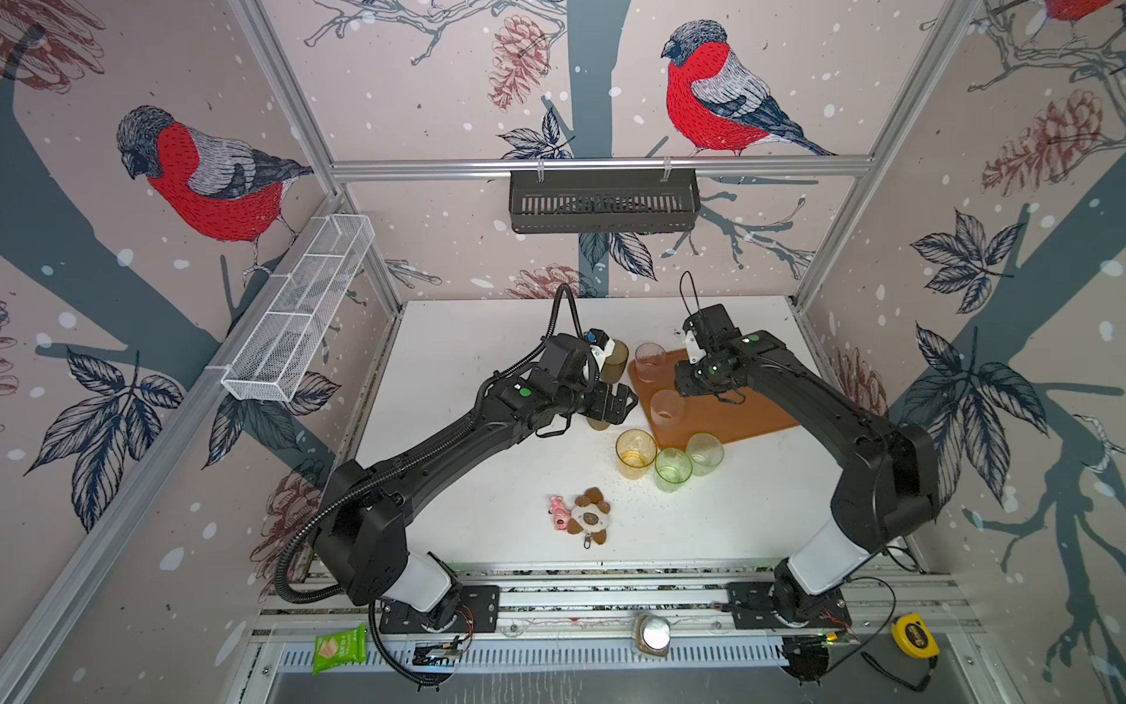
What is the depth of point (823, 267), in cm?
115.7
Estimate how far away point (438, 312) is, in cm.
123.2
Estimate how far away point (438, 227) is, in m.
1.080
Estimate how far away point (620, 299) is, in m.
1.253
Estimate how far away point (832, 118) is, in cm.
88.7
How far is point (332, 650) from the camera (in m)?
0.692
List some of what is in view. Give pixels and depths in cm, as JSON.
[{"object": "pink small toy", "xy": [560, 514], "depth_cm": 81.8}, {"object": "black hanging wire basket", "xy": [664, 199], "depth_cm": 95.4}, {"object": "brown flower plush keychain", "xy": [590, 514], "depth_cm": 82.0}, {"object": "yellow tape measure", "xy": [910, 633], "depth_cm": 69.8}, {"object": "green snack packet", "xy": [337, 650], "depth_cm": 69.2}, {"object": "silver round knob", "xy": [653, 633], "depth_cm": 62.9}]
